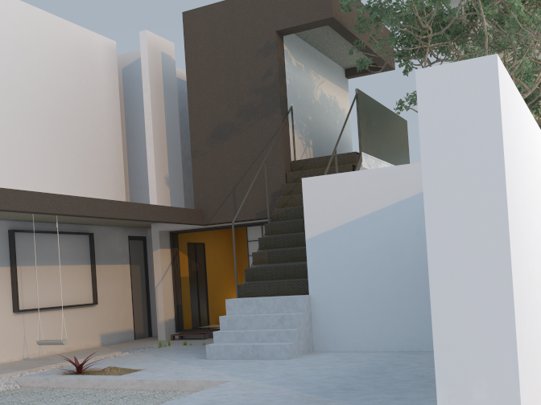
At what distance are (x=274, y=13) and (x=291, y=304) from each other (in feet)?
17.4

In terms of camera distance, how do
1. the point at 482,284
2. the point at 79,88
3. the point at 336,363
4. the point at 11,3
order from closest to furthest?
the point at 482,284, the point at 336,363, the point at 11,3, the point at 79,88

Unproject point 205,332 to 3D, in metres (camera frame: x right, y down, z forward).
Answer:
(-1.19, 2.40, 12.94)

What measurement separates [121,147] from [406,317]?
7227 mm

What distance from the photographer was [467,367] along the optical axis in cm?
438

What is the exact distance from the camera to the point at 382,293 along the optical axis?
8.75 metres

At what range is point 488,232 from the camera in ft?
14.4

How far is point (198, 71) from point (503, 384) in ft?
30.6

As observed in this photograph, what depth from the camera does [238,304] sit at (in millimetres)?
9378

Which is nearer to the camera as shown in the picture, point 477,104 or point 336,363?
point 477,104

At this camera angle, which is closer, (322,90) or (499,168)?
(499,168)

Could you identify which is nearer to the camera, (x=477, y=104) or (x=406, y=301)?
(x=477, y=104)

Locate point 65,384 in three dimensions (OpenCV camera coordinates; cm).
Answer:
(-230, 205, 772)

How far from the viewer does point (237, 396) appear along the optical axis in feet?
19.4

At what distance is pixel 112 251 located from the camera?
1306cm

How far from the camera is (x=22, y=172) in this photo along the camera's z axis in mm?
11188

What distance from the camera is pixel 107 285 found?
12795 mm

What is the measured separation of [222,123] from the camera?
40.3 ft

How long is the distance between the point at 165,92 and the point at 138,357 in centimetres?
610

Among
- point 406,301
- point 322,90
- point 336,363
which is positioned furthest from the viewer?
point 322,90

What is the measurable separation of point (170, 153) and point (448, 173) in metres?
9.74

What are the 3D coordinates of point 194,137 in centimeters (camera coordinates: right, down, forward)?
(-133, -114, 1252)

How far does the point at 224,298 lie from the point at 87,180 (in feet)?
13.6
